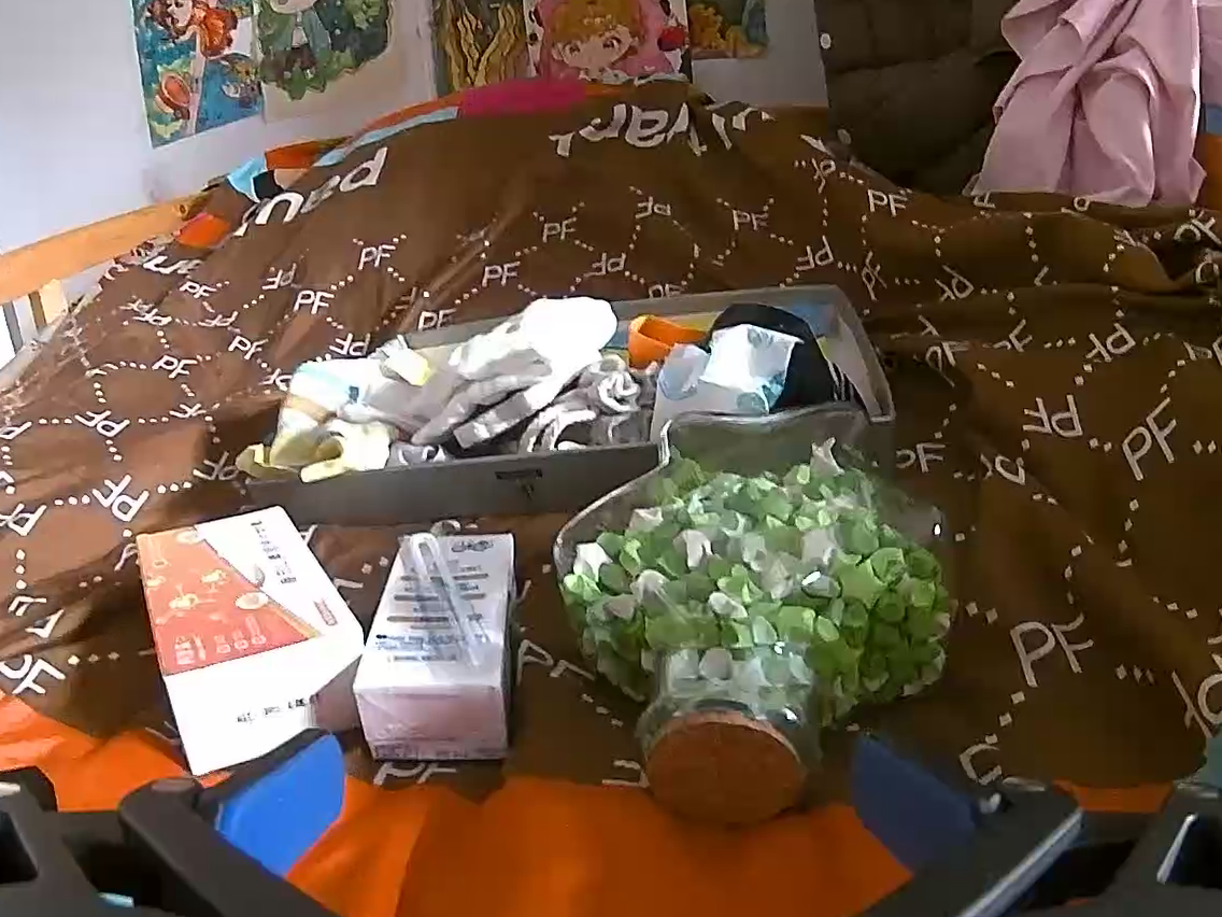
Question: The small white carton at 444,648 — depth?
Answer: Roughly 28.6 centimeters.

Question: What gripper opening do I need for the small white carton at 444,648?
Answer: Roughly 5.4 centimeters.

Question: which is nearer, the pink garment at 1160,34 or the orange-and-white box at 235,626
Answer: The orange-and-white box.

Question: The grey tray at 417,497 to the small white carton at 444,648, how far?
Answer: Roughly 14.1 centimeters.

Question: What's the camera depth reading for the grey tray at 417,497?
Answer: Roughly 40.6 centimeters.

